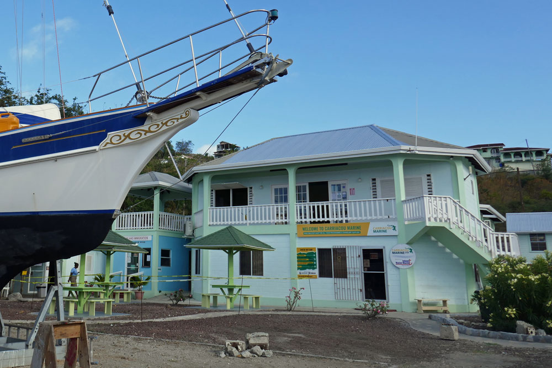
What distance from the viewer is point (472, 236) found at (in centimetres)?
1472

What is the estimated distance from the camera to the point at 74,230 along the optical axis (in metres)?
6.65

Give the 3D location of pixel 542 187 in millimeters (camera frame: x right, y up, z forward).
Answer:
(32242, -434, 53406)

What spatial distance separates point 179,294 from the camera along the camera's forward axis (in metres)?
15.8

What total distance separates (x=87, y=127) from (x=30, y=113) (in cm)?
237

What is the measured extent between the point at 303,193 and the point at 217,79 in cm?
1305

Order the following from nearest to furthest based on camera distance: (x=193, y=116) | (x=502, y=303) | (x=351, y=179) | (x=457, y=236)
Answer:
(x=193, y=116)
(x=502, y=303)
(x=457, y=236)
(x=351, y=179)

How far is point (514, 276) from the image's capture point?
33.4 feet

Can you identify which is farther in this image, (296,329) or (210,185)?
(210,185)

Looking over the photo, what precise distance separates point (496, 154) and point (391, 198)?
64.1 metres

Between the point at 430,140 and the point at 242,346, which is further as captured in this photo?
the point at 430,140

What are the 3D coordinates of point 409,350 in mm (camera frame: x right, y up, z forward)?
(2526, -3154, 8359)

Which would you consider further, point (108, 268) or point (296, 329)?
point (108, 268)

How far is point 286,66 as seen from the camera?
650 cm

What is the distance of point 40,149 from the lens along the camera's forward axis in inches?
271

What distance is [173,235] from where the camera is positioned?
22.3 m

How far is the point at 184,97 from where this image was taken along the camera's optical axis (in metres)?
6.72

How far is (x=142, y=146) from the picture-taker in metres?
6.90

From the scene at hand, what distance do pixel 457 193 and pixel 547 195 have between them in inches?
1561

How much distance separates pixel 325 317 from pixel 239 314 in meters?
2.51

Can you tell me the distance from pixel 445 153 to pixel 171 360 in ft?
42.6

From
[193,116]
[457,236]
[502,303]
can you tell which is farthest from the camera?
[457,236]

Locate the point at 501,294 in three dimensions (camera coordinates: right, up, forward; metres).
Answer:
(5.30, -2.60, 10.37)
